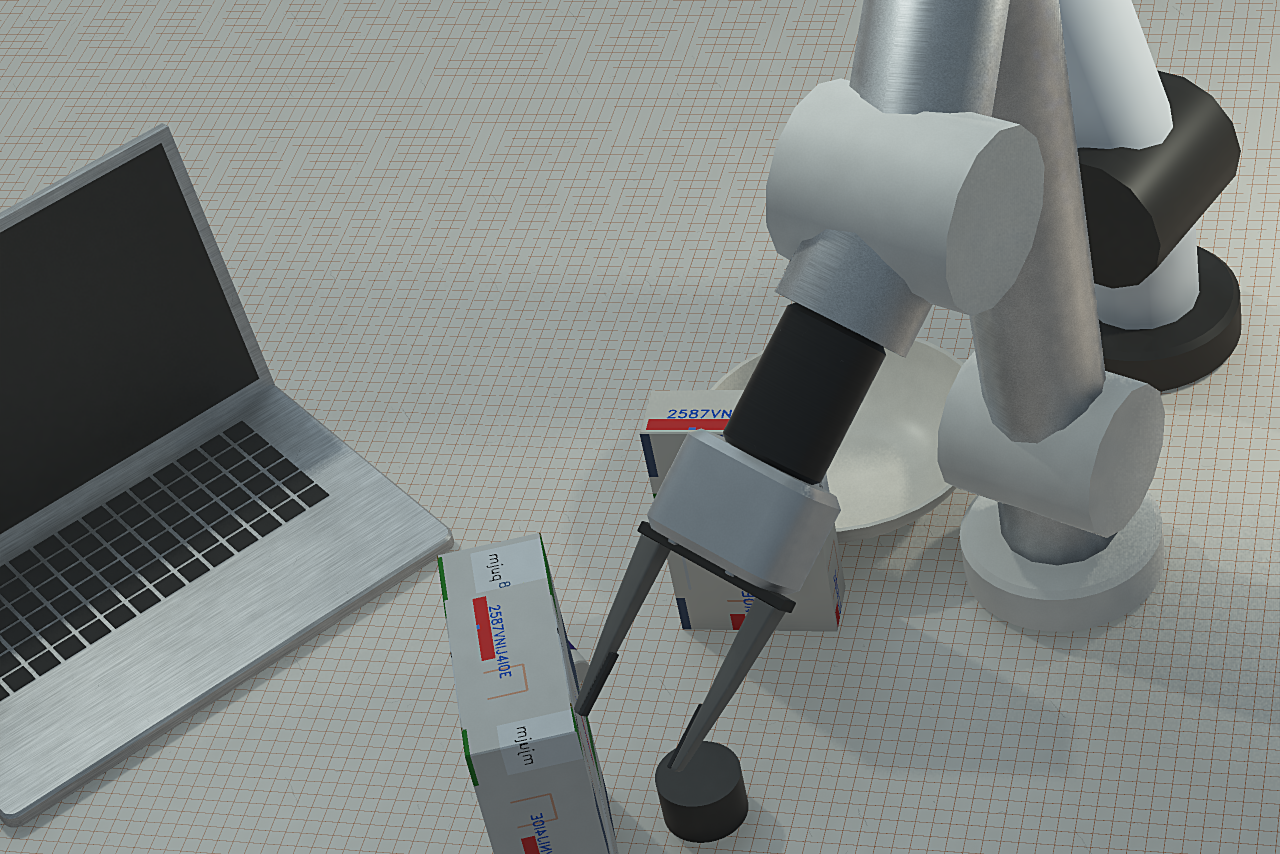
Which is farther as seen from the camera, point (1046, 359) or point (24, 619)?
point (24, 619)

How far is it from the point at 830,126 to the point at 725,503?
187 millimetres

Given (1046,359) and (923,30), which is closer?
(923,30)

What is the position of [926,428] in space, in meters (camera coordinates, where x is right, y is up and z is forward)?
(0.185, -0.001, 1.962)

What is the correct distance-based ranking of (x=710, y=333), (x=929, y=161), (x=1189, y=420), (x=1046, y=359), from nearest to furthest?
(x=929, y=161), (x=1046, y=359), (x=1189, y=420), (x=710, y=333)

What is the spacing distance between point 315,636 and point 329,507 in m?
0.11

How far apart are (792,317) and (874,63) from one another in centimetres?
12.8

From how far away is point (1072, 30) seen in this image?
183.8cm

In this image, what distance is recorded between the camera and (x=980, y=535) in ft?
6.05

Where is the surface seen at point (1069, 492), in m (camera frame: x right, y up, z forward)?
(0.247, -0.038, 1.745)

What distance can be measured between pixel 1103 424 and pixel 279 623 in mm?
544

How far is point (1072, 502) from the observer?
174.7cm

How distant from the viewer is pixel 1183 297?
1.96m

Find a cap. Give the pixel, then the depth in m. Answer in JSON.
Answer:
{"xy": [703, 794], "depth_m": 1.728}

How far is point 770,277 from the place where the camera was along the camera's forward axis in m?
2.12

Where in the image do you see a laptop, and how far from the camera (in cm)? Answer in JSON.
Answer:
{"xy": [156, 482], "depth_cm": 204.7}

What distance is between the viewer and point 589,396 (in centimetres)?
205.9

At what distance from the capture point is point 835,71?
229.7 centimetres

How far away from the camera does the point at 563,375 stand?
81.89 inches
